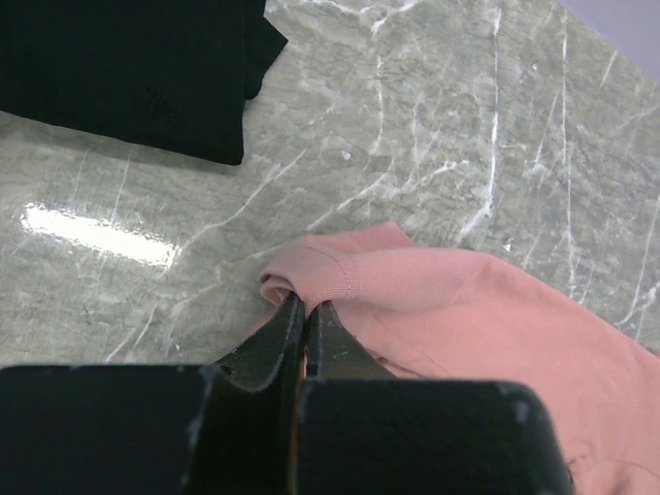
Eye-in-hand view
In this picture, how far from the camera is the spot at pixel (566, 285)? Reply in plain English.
About 398mm from the camera.
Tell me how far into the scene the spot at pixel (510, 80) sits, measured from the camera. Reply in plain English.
About 392mm.
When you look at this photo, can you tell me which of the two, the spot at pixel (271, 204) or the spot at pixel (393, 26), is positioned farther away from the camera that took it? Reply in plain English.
I'd go with the spot at pixel (393, 26).
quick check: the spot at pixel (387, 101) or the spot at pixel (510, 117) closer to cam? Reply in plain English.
Going with the spot at pixel (387, 101).
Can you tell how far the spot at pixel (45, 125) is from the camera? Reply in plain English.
About 227mm.
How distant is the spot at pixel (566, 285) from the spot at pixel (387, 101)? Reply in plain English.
My estimate is 254mm.
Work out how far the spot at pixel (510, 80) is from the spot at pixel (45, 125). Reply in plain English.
Roughly 389mm.
